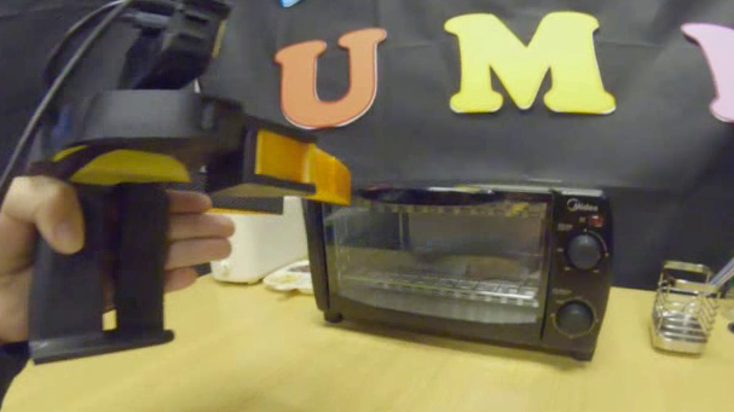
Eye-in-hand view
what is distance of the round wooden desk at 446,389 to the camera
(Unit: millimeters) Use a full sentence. The camera sees the round wooden desk at 446,389 at a depth of 324 mm.
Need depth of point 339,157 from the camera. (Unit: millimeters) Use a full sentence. From where the picture was taken, point 339,157 is about 963 mm away.
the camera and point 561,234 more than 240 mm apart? yes
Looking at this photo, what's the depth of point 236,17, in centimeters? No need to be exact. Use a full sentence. Point 236,17 is at a depth of 96 cm.
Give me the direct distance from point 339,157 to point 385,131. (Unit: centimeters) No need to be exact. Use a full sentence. The distance separating point 339,157 and point 385,131 is roughly 14 cm.
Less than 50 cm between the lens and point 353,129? no
